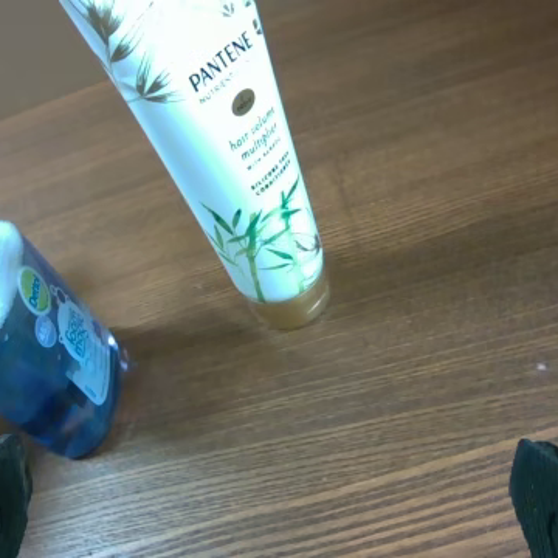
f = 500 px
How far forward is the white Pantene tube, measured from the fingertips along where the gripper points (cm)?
9.5cm.

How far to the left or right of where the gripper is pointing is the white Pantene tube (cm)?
Left: 3.2cm.

